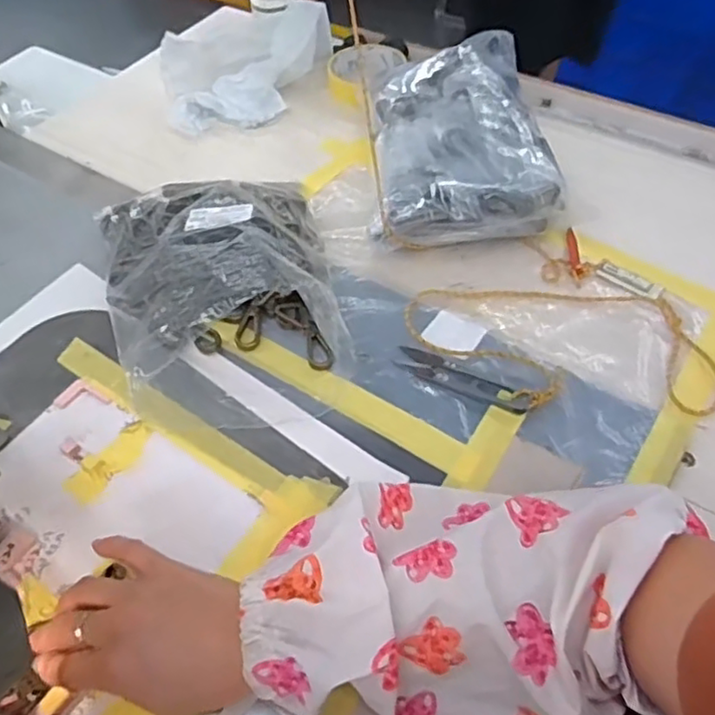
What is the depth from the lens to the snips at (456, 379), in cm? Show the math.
Opposite edges: (402, 352), (532, 405)
Physical size across the line of sight ≈ 10.0 cm
Size in the image = √((532 - 402)² + (405 - 352)²) = 140 px
Focal length ≈ 660 px
Depth = focal length · physical size / size in the image = 660 · 10.0 / 140 = 47.1 cm
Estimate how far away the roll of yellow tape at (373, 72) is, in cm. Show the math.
Opposite edges: (337, 99), (392, 47)
Physical size across the line of sight ≈ 8.3 cm
Size in the image = √((392 - 337)² + (99 - 47)²) = 76 px
Depth = focal length · physical size / size in the image = 660 · 8.3 / 76 = 72.1 cm
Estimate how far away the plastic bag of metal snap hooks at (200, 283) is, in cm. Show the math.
Opposite edges: (107, 298), (336, 299)
Physical size across the line of sight ≈ 17.5 cm
Size in the image = √((336 - 107)² + (299 - 298)²) = 229 px
Depth = focal length · physical size / size in the image = 660 · 17.5 / 229 = 50.4 cm
